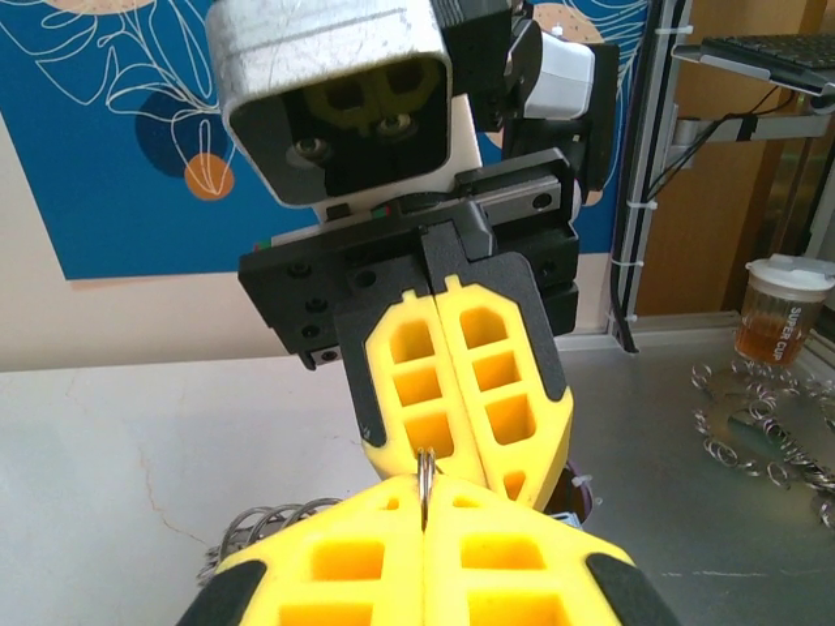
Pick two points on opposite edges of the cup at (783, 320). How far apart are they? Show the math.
Actual size ≈ 14.2 cm
Endpoints: (777, 364), (793, 256)
Size in the image = √((793 - 777)² + (364 - 256)²) = 109 px
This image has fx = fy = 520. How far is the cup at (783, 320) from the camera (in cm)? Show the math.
Distance from the camera = focal length × actual size / size in the image = 520 × 14.2 / 109 = 67.7 cm
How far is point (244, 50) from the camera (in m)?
0.090
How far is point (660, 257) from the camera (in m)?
0.947
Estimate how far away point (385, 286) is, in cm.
13.9
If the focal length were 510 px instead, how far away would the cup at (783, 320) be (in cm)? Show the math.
Distance from the camera = focal length × actual size / size in the image = 510 × 14.2 / 109 = 66.4 cm
